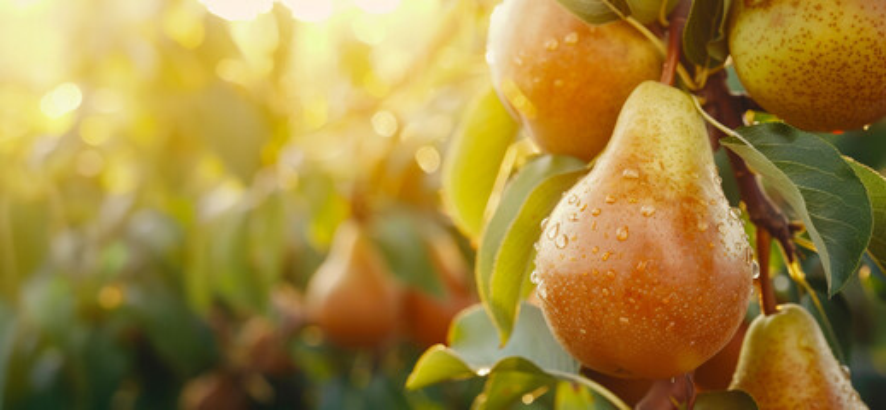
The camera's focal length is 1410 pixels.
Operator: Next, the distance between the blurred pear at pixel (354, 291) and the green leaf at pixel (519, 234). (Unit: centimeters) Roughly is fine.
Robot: Somewhere around 56cm.
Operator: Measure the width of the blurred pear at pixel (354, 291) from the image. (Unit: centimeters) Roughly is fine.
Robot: Close to 6cm.
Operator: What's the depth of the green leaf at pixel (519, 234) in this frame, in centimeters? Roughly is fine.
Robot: It's roughly 46cm from the lens.
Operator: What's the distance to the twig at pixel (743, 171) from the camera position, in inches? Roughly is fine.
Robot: Somewhere near 19in.
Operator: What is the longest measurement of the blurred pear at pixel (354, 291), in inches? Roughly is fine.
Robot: I'd guess 4in.
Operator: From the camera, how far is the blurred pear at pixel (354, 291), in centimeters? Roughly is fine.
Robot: Depth: 101cm.
